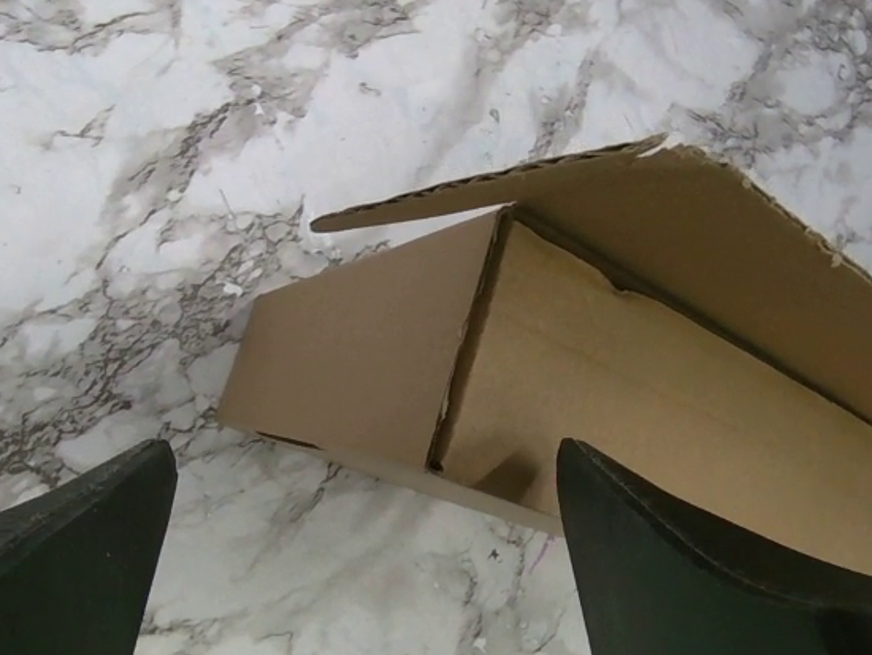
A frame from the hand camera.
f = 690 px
Tell me the along-axis distance from the gripper's tips to the box near [634, 316]. Answer: 3.7cm.
Which way is the box near [634, 316] from the gripper, left or right? Answer: Right for the box near [634, 316].
